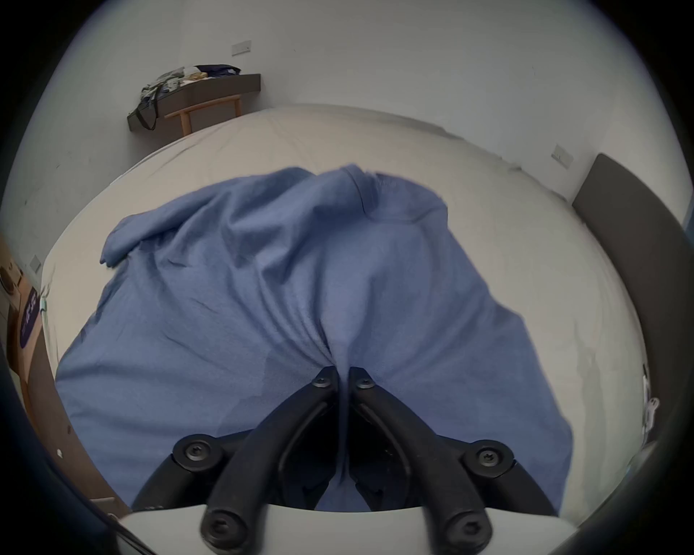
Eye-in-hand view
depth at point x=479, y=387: 11.3 centimetres
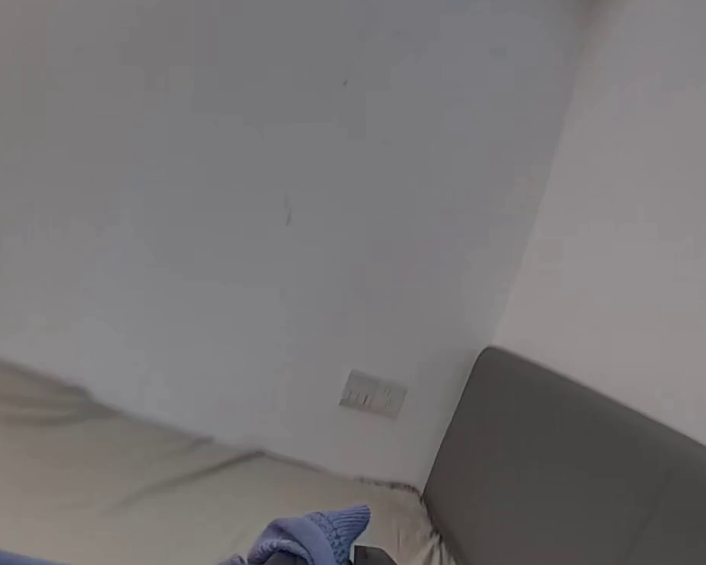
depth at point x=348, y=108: 114.4 centimetres
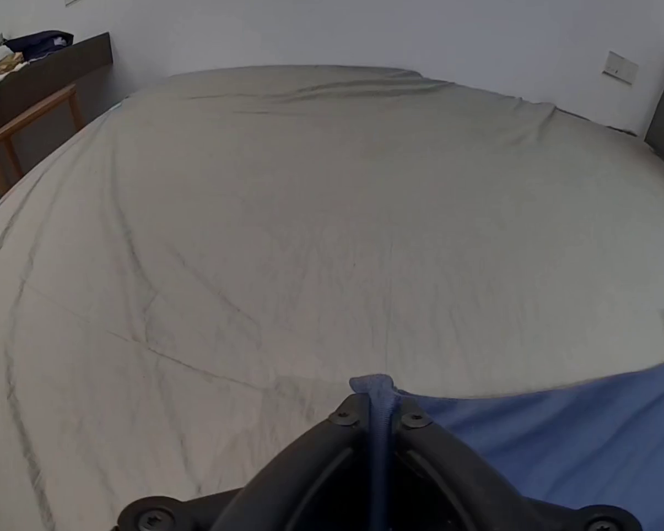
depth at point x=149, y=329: 25.7 centimetres
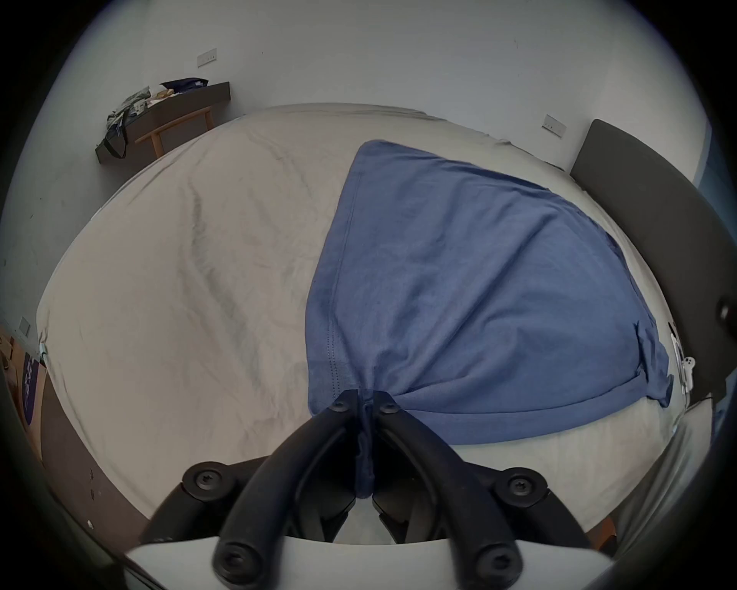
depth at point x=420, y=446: 6.2 centimetres
